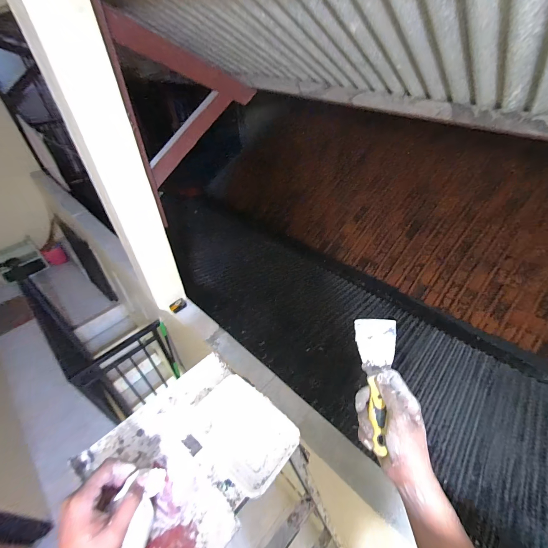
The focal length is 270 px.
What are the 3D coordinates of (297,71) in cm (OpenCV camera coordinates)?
(11.1, -95.0, 128.4)

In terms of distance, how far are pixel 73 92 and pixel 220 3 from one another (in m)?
0.615

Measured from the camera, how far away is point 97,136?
3.644 feet

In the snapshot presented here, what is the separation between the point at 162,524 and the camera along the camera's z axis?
1.320 feet

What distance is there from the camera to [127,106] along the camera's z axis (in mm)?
1141

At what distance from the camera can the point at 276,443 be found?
0.482m

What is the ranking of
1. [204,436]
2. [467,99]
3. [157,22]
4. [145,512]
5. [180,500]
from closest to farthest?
[145,512] < [180,500] < [204,436] < [467,99] < [157,22]

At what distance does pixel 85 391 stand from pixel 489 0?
9.211 feet

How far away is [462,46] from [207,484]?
43.44 inches

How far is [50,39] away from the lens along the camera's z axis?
0.913 m

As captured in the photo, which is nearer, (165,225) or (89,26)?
(89,26)

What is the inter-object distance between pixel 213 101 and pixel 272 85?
335 mm

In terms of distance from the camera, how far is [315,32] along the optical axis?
2.758 feet

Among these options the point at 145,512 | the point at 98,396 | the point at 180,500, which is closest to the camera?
the point at 145,512

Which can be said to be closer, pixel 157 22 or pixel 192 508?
pixel 192 508

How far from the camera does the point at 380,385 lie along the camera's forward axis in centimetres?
40.1

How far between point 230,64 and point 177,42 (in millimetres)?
271

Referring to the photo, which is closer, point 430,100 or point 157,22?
point 430,100

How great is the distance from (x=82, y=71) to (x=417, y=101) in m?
1.250

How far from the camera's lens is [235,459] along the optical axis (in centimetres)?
46.1

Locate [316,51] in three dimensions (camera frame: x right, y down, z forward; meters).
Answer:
(0.152, -0.787, 0.969)

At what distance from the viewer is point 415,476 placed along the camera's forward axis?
0.344m

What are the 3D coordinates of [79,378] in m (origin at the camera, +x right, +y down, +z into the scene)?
(-1.442, 0.774, 2.023)
